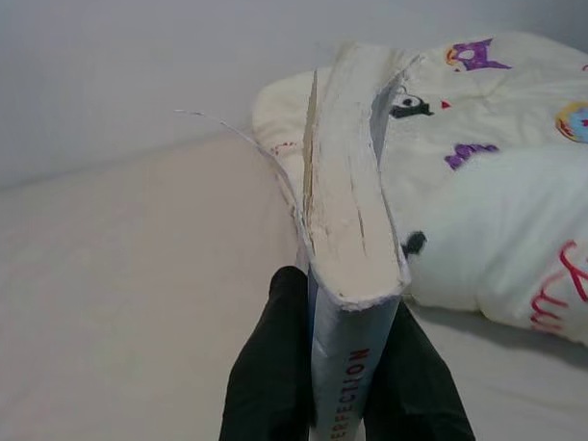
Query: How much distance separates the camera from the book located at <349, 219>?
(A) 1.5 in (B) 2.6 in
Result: (B)
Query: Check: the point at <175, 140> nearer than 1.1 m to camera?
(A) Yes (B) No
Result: (A)
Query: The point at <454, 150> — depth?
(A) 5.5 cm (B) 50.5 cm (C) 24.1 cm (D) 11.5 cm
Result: (B)
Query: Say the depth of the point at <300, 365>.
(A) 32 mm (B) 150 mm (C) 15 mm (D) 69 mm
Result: (D)
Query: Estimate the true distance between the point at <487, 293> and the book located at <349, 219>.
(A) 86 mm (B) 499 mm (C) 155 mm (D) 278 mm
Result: (D)
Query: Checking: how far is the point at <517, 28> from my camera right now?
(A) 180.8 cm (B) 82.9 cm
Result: (B)
